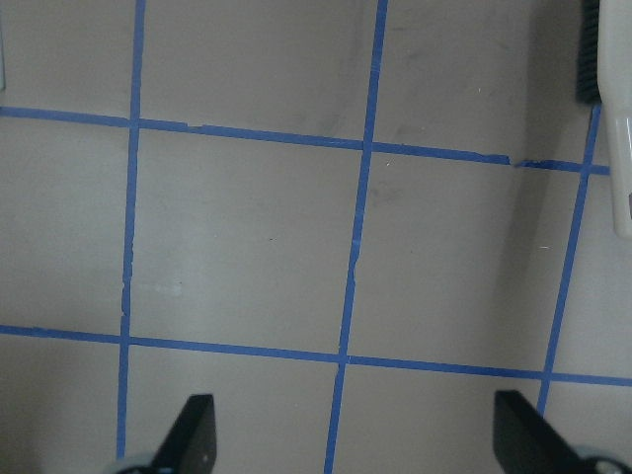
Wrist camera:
The distance from the camera to the spot at pixel (213, 208) comes out to 491 millimeters.
The camera depth at the spot at pixel (9, 109) is 470 millimeters.
The spot at pixel (213, 443) has a depth from the camera of 144 millimeters.
